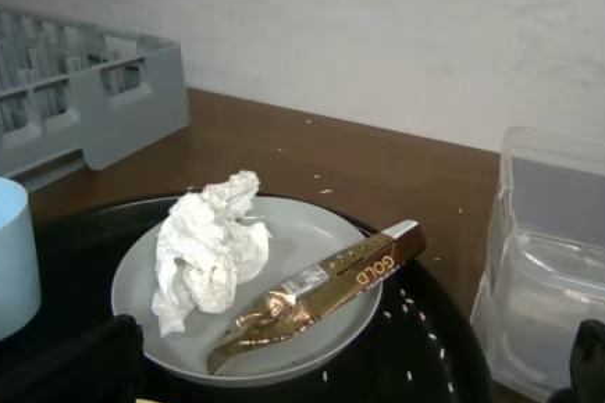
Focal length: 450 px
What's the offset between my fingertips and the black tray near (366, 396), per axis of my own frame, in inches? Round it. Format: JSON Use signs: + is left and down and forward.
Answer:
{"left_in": 0, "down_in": 6, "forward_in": 5}
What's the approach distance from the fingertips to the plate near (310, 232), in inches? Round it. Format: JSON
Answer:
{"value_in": 10}
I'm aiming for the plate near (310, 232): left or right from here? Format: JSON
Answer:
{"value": "left"}
